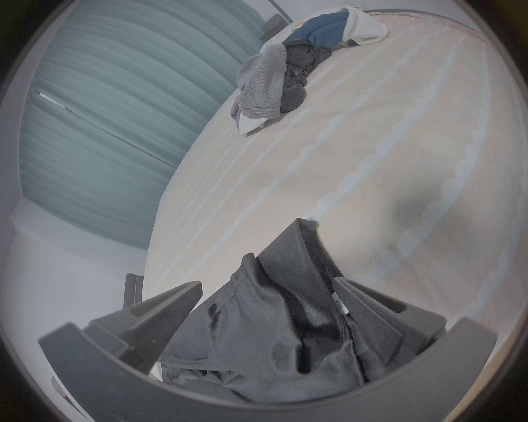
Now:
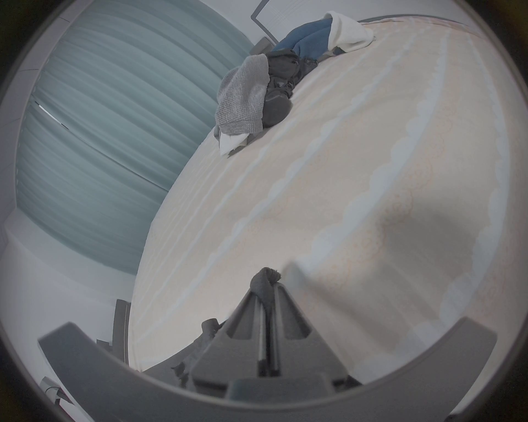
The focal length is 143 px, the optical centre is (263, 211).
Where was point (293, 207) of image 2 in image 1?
[306, 179]
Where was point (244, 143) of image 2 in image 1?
[262, 125]
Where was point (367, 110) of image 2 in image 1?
[366, 111]
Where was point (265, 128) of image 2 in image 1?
[282, 113]
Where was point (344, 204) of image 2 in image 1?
[340, 179]
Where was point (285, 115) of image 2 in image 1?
[299, 103]
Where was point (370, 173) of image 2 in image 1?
[359, 160]
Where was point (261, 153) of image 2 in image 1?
[279, 136]
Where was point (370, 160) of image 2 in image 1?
[361, 150]
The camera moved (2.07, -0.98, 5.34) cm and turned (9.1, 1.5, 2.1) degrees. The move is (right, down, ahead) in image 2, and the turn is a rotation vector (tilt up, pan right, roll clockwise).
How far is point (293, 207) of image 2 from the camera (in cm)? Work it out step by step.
In image 1: (306, 179)
Lens distortion: small
Without the rotation = (306, 179) rotated by (-9.1, -1.5, -2.1) degrees = (300, 201)
Parallax in x = 300 - 293 = 7 px, too small to triangulate
Depth ≈ 11.9 cm
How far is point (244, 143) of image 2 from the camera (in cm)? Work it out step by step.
In image 1: (262, 125)
Lens distortion: too large to triangulate
Depth ≈ 25.5 cm
